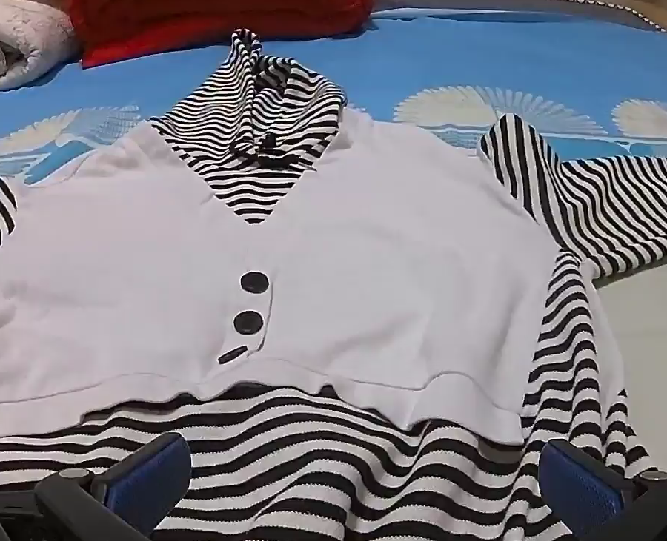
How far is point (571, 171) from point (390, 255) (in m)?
0.22

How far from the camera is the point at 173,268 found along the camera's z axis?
41.9 cm

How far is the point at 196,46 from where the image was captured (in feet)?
3.21

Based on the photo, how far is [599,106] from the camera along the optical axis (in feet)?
2.29

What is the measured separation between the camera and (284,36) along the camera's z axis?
975 mm

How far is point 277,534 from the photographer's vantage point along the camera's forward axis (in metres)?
0.21

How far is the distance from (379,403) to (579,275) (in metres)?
0.16

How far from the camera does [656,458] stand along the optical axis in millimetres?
267

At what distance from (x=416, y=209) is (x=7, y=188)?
42.2 cm

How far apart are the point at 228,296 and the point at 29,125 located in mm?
593

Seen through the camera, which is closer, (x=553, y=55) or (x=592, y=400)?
(x=592, y=400)

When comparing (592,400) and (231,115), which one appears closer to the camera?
(592,400)

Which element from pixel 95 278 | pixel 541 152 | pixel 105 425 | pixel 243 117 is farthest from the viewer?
pixel 243 117

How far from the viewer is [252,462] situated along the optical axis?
25.9 centimetres

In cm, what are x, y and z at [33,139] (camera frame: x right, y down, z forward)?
(-43.2, -19.5, 70.3)

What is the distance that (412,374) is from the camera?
1.050ft

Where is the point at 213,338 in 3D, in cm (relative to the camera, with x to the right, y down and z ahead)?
(-7.9, 4.4, 35.7)

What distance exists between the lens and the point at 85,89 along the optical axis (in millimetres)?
853

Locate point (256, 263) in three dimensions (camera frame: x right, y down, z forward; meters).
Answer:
(-0.058, -0.005, 0.418)

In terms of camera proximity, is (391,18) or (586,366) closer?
(586,366)

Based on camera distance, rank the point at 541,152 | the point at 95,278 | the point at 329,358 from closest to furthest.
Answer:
the point at 329,358, the point at 95,278, the point at 541,152

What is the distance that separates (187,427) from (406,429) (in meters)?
0.12

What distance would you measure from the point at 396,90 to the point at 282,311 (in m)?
0.47
